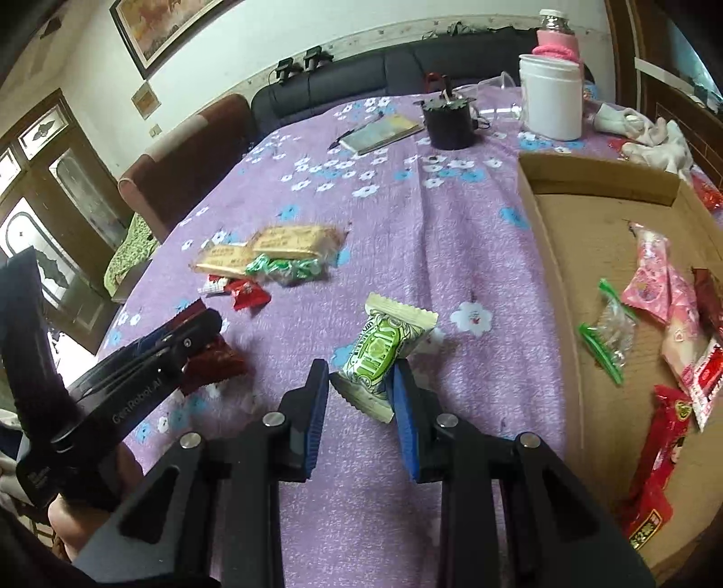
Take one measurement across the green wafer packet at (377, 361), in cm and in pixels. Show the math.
Real size ≈ 5.3 cm
Opposite edges: (356, 407), (404, 304)
Size in the image = √((404 - 356)² + (407 - 304)²) = 114 px
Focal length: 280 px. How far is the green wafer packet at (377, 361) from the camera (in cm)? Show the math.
Depth = focal length × real size / size in the image = 280 × 5.3 / 114 = 13.0 cm
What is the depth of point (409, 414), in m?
0.083
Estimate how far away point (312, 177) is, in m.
0.331
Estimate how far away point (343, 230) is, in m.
0.237
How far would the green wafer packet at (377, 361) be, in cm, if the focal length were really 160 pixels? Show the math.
Depth = focal length × real size / size in the image = 160 × 5.3 / 114 = 7.4 cm
